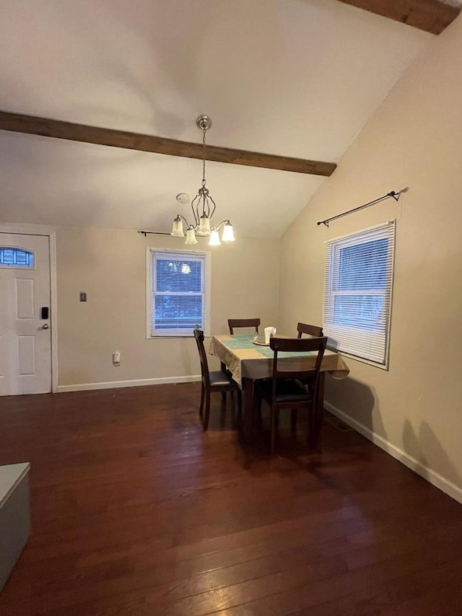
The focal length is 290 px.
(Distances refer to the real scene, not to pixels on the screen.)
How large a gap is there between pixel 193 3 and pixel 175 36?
0.71 feet

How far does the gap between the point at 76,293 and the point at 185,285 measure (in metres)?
1.43

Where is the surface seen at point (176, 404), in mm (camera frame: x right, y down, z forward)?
(-629, 1127, 3419)

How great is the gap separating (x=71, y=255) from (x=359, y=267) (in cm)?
343

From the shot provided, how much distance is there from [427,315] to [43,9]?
3.19m

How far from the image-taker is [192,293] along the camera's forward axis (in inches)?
170

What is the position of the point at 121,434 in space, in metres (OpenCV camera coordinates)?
(-1.01, 1.17, 2.71)

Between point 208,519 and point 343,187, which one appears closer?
point 208,519

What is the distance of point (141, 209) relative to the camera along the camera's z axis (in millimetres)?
3627

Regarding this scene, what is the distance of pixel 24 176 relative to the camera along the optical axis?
3001mm

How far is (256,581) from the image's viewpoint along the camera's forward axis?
1325 mm

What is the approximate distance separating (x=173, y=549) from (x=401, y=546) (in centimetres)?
119

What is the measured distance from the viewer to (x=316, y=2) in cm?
189

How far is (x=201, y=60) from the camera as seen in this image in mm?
2151

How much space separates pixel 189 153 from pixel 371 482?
10.3 feet

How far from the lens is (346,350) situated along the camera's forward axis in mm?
2995

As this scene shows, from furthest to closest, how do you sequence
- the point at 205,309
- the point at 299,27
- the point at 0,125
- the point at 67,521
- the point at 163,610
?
the point at 205,309
the point at 0,125
the point at 299,27
the point at 67,521
the point at 163,610

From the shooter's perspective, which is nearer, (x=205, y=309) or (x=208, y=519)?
(x=208, y=519)

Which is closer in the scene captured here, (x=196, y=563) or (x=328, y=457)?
(x=196, y=563)

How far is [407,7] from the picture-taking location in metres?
1.85

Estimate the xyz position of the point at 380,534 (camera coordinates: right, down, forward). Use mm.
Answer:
(821, 1249, 1599)

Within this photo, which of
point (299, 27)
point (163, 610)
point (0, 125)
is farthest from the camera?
point (0, 125)

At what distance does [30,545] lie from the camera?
1.49 meters
